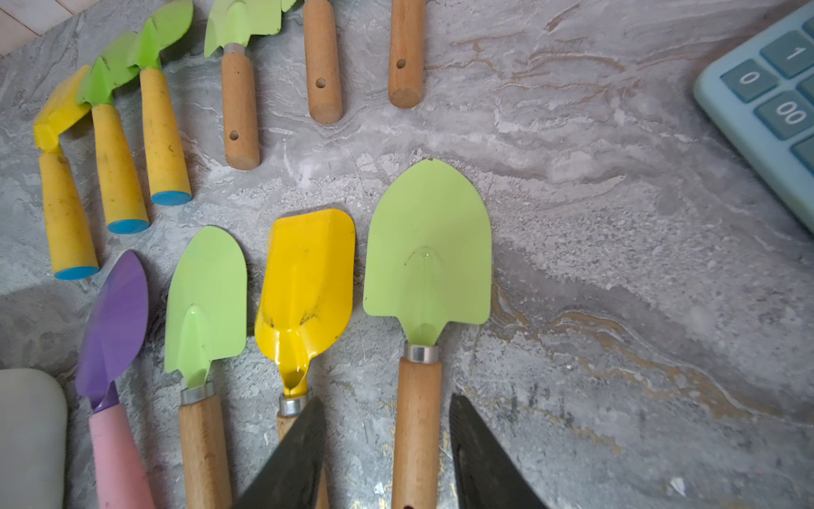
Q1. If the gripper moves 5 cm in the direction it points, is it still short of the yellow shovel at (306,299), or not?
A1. Yes

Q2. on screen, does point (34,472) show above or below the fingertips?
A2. Below

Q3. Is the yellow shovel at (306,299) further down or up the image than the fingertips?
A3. Up

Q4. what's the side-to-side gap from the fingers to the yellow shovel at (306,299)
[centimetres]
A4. left 5.0

